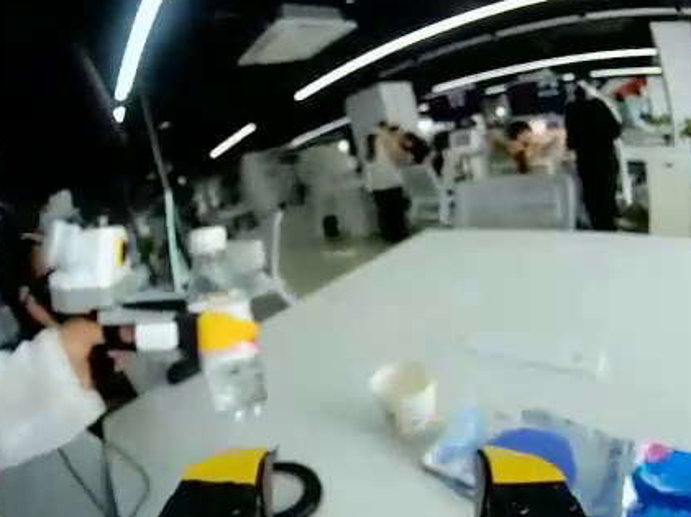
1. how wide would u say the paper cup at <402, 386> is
6.0 centimeters
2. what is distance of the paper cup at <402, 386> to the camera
39.7 centimeters
